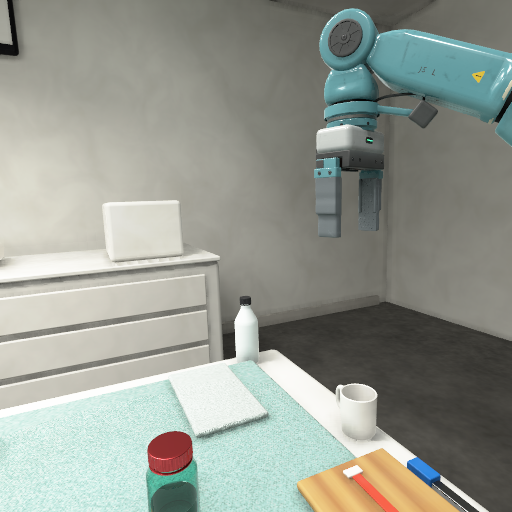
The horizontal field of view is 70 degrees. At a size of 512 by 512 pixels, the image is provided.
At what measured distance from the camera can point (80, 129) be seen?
2785mm

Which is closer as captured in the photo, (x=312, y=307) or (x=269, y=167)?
(x=269, y=167)

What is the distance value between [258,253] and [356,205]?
126.0 centimetres

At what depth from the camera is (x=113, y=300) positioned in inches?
77.52

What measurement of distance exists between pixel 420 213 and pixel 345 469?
141.46 inches

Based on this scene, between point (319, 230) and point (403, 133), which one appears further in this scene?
point (403, 133)

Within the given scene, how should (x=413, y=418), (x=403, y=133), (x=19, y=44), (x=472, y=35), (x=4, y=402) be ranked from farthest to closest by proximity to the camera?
(x=403, y=133), (x=472, y=35), (x=19, y=44), (x=413, y=418), (x=4, y=402)

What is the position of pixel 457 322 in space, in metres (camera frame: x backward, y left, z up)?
(-3.480, -1.920, -0.634)

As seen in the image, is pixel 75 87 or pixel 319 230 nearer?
pixel 319 230

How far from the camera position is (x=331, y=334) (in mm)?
3332

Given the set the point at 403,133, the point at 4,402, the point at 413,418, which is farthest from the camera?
the point at 403,133

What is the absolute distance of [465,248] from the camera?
3.33 m

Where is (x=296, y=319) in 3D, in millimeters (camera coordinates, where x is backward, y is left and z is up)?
(-3759, -417, -653)

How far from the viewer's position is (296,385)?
3.138 feet

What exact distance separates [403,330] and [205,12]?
3272mm

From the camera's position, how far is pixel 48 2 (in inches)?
102.56

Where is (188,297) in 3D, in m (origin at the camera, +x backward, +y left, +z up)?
(-2.141, 0.396, -0.243)

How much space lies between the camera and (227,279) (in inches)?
135.42

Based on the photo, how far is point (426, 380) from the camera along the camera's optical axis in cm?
244.8

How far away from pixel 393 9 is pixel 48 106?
3.23 metres

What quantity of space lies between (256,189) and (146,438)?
2.91 metres

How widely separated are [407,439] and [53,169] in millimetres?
2924

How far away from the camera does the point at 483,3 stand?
2.99 meters
